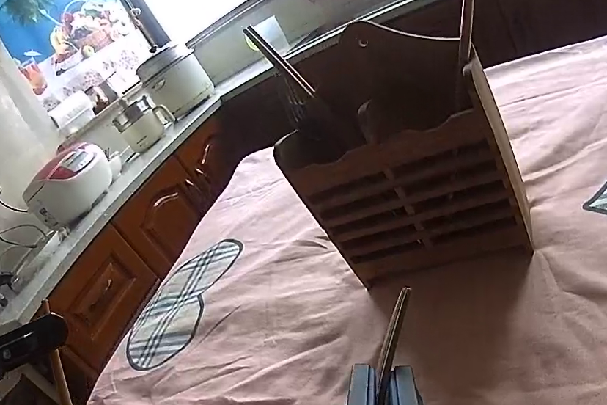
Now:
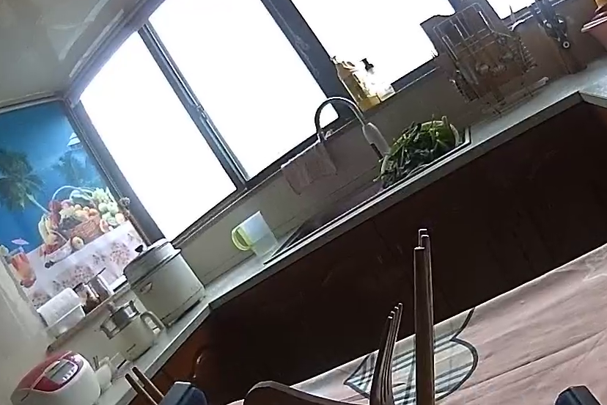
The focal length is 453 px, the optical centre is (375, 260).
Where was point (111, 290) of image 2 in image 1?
[120, 92]
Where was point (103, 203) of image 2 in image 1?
[114, 14]
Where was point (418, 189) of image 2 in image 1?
[431, 1]
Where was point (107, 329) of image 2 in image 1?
[119, 122]
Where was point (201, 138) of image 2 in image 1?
out of view
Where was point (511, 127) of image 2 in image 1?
out of view
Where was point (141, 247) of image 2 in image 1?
[153, 49]
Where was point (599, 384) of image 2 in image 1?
[576, 108]
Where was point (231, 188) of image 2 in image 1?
out of view
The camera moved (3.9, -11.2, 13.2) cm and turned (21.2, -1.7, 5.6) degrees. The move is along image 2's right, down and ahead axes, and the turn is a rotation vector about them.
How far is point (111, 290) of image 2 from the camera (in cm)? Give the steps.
Match in image 1: (120, 92)
Lens distortion: too large to triangulate
Depth ≈ 189.7 cm
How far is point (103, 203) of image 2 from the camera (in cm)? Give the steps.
Match in image 1: (114, 14)
Lens distortion: too large to triangulate
Depth ≈ 218.6 cm
